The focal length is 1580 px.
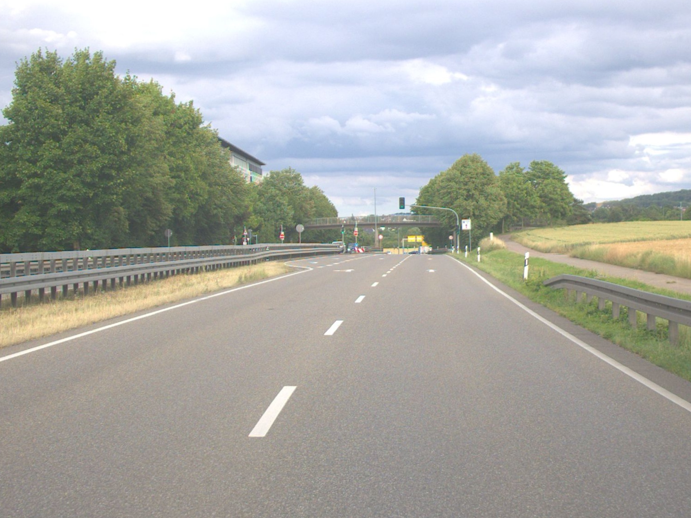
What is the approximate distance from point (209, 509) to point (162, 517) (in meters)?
0.32

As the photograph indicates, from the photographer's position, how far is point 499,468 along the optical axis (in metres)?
10.1

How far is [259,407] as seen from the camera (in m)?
13.6

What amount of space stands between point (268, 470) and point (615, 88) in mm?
10917

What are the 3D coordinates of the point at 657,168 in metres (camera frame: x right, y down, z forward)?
(3.89, -1.11, 19.59)

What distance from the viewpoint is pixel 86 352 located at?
64.2ft

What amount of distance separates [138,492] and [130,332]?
46.6 ft

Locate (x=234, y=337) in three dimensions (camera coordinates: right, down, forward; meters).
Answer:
(-1.58, 1.11, 22.52)

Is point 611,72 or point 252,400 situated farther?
point 611,72

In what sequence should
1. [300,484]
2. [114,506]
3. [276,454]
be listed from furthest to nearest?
[276,454]
[300,484]
[114,506]

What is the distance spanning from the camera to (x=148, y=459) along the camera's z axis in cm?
1066

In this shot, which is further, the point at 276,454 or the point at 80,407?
the point at 80,407

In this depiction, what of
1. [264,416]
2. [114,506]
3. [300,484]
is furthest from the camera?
[264,416]

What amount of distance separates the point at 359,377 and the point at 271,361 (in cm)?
210

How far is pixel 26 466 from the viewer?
10325 millimetres

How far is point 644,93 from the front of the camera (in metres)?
19.6

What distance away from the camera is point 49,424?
41.0 feet

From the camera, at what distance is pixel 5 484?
9.49m

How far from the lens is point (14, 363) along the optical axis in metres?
18.0

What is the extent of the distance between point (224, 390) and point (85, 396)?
1390 mm

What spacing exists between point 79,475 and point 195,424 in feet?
8.51

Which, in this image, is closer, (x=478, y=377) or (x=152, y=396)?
(x=152, y=396)

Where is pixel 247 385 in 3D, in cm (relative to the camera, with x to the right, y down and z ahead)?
(-97, 124, 1571)
